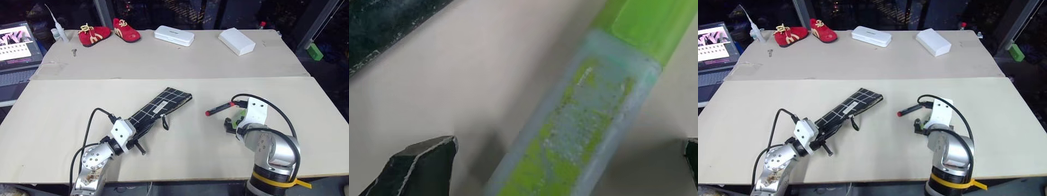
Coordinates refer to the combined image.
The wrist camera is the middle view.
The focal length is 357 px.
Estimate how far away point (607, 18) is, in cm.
9.7
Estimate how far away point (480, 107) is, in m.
0.108
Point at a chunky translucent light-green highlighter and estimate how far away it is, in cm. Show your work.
Pixel: (571, 123)
Edges: (539, 105), (615, 150)
Span in pixels = sqrt((615 - 539)^2 + (150 - 105)^2) = 88 px
Physical span: about 2.3 cm
Distance = focal length * physical span / span in pixels = 357 * 2.3 / 88 = 9.3 cm
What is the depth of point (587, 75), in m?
0.093
